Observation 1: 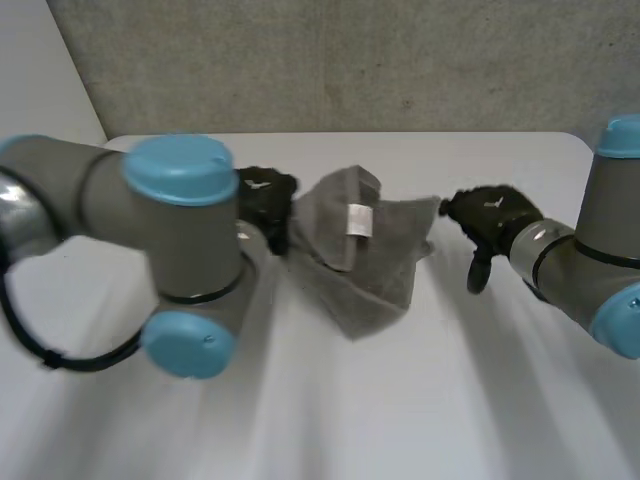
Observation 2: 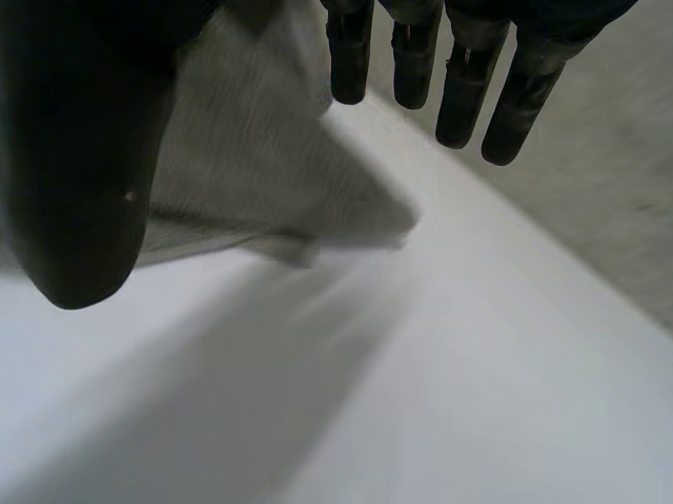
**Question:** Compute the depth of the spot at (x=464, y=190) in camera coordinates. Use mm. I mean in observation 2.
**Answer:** 550

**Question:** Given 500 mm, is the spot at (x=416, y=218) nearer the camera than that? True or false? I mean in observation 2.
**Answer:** true

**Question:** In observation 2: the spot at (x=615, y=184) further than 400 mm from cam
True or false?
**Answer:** true

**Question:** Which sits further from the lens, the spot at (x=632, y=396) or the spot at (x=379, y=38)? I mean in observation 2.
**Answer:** spot at (x=379, y=38)

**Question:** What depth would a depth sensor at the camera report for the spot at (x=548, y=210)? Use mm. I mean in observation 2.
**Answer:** 589

